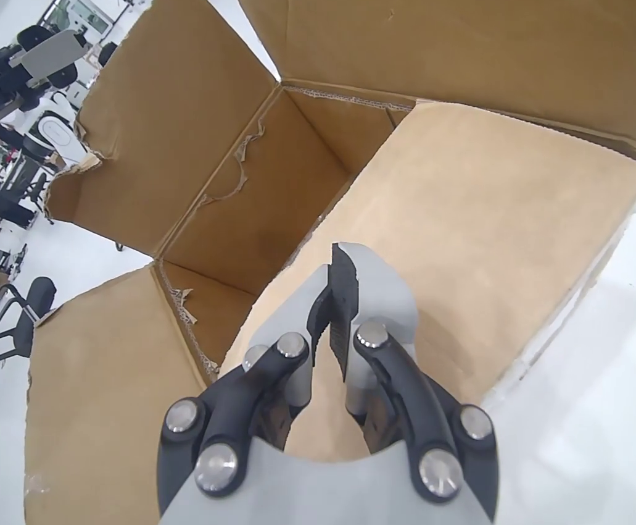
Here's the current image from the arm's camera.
Q1. How far back from the lens is pixel (104, 159), in millimeters? Roughly is fine. Number only.
A1. 256

Q2. Quick one: depth of pixel (366, 390), in millimeters? Roughly is fine. Number only.
A2. 86

Q3. Give an estimate of the distance between pixel (366, 390) and pixel (556, 28). (in millimeters) Roughly is fine. Number only.
A3. 144

Q4. How big is the depth gap between pixel (129, 255) and pixel (556, 28), in millimeters? Roughly is fine. Number only.
A4. 2145

